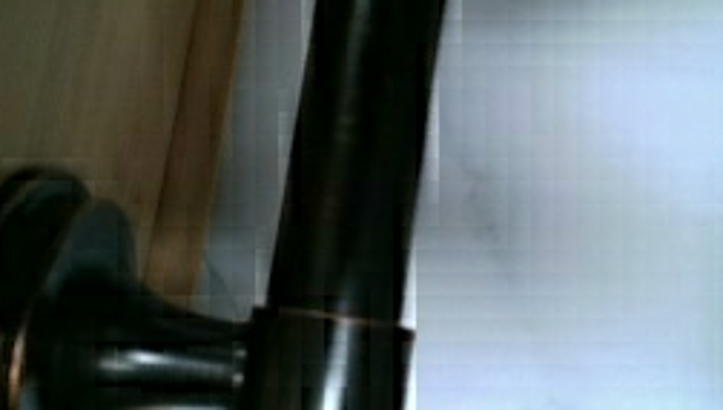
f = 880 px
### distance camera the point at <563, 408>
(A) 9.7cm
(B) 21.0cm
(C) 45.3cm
(B)

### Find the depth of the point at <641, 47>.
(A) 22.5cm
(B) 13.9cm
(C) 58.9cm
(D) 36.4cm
(A)

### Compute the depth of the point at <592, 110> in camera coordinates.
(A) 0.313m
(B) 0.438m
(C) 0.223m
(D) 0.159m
(C)

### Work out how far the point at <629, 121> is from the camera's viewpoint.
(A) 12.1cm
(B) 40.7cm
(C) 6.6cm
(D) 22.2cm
(D)

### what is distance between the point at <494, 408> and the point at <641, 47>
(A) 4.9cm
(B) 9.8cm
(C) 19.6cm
(B)

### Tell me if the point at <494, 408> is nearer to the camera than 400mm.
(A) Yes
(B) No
(A)

